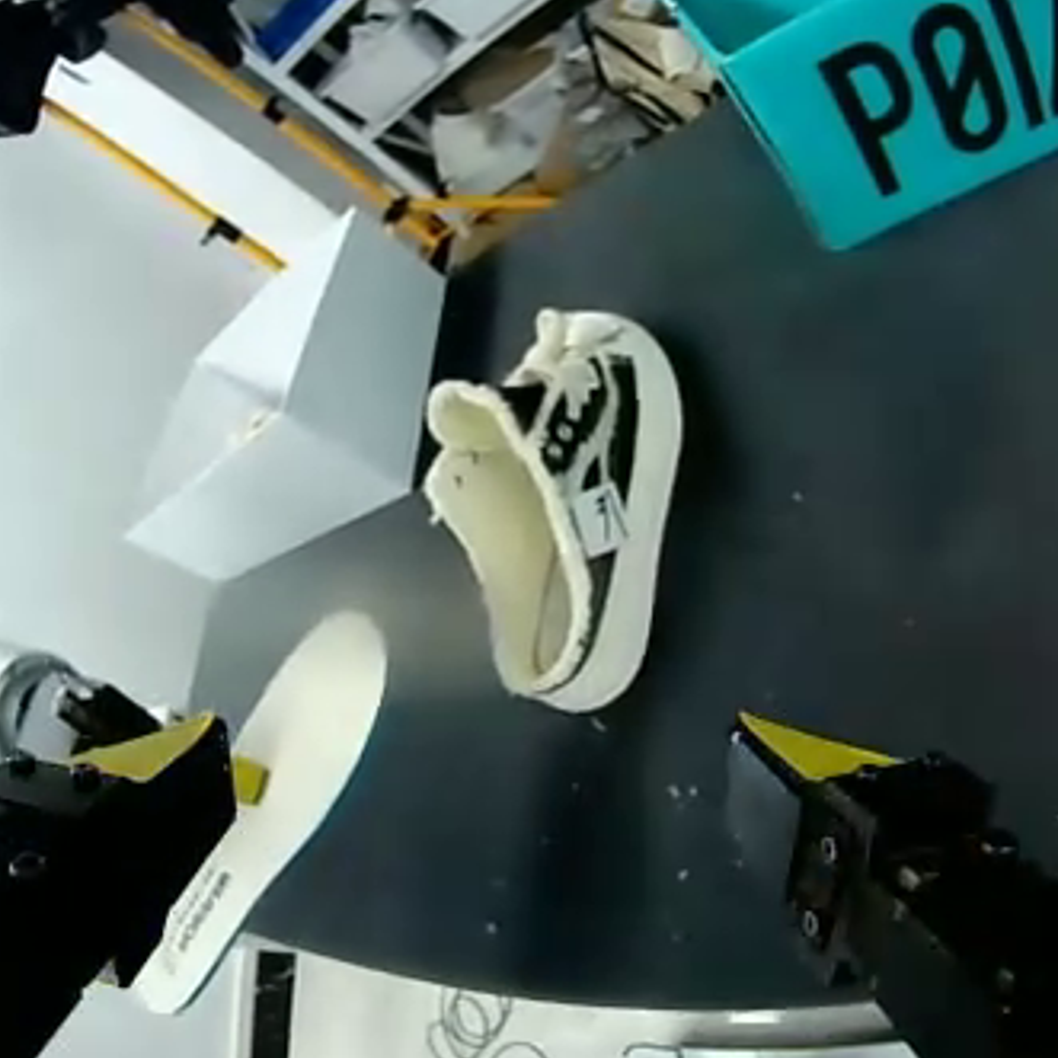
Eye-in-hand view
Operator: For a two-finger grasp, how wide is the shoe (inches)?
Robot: 5.4
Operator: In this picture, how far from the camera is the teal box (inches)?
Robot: 8.8
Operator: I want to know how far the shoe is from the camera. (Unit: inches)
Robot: 13.3
